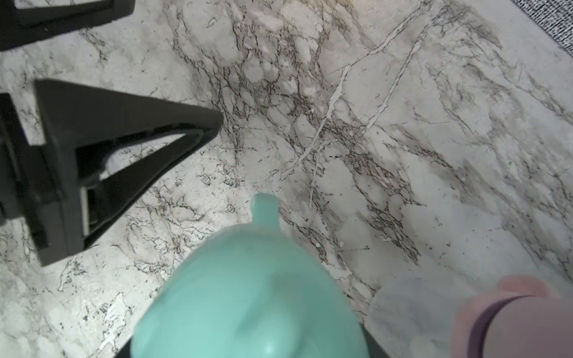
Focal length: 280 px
> Relative to point (88, 105), how far back does point (504, 346) sit? (Unit: mm)
55mm
> Give an estimate of the distance between point (437, 18) and point (508, 161). (Unit: mm)
188mm
> Estimate the distance from the camera to point (437, 18). (Unit: mm)
393mm
> Report the depth value at point (555, 31). (Unit: mm)
393mm
> Would you say point (508, 161) or point (92, 354) is farther from the camera?
Point (508, 161)
> is the camera less than 200mm away from point (158, 252)
Return a boolean.
False
> how far is it point (504, 346) to point (88, 105)
(Unit: mm)
199mm
